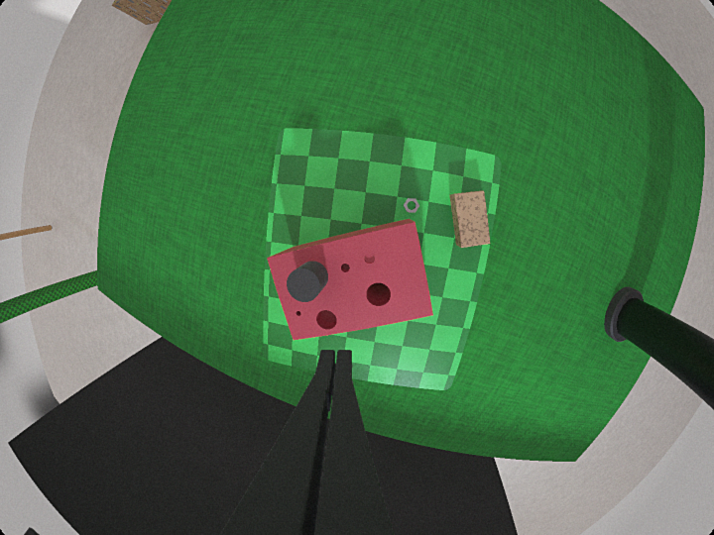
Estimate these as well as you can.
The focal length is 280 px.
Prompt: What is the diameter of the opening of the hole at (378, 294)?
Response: About 2.3cm.

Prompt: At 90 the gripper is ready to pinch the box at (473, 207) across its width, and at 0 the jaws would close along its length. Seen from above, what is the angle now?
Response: About 81 degrees.

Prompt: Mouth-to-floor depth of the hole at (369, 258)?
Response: About 0.3cm.

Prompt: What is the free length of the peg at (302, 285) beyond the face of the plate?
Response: About 3.3cm.

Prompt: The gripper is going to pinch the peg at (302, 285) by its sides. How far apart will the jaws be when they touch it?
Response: About 3.0cm.

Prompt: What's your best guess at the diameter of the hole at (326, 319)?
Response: About 2.1cm.

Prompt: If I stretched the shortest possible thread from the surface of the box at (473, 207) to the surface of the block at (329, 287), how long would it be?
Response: About 4.9cm.

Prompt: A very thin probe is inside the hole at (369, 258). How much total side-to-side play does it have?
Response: About 1.0cm.

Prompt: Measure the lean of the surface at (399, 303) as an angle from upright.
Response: About 90 degrees.

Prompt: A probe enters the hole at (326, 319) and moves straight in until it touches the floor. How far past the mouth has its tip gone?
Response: About 1.8cm.

